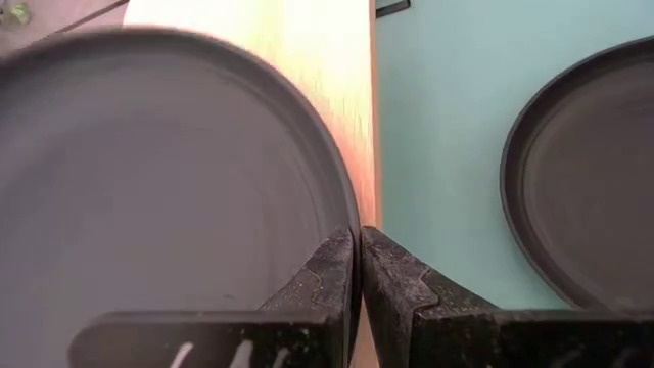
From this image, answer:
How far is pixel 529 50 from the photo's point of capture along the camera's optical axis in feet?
0.845

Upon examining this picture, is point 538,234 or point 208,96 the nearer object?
point 208,96

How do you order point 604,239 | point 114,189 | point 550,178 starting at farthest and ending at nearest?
point 550,178
point 604,239
point 114,189

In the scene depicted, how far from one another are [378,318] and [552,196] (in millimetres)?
193

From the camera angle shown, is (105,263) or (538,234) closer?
(105,263)

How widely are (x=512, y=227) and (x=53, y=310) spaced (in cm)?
24.0

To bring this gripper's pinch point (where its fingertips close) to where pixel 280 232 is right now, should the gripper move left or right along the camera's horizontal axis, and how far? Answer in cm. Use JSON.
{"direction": "left", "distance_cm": 3.0}

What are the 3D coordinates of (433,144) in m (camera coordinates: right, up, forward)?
(0.084, 0.034, 0.266)

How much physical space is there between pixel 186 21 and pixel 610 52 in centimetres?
26.3

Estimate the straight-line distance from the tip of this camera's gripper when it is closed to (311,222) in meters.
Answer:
0.027

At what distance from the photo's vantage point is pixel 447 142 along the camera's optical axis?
10.30 inches

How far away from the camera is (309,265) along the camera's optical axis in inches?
3.02

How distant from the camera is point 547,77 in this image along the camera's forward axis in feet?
0.807

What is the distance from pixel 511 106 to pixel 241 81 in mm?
209

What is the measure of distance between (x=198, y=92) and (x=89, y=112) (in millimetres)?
54

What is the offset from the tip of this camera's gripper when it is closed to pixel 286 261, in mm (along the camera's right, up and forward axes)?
(-27, -10, 20)

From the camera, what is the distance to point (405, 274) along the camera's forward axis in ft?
0.234

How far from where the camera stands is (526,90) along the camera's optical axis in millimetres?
249

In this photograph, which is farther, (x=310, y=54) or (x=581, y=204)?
(x=581, y=204)

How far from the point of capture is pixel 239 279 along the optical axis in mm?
125

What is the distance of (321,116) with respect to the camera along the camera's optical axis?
13.6 cm

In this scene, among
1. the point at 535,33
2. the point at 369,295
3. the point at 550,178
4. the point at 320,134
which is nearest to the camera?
the point at 369,295

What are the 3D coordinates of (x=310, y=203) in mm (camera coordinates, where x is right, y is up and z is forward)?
(-8, -6, 130)

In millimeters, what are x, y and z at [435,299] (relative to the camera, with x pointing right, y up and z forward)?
(20, -21, 61)

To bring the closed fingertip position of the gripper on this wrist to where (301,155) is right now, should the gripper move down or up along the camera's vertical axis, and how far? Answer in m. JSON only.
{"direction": "up", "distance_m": 0.032}

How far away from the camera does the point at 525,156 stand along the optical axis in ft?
0.748

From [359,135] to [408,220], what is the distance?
0.141m
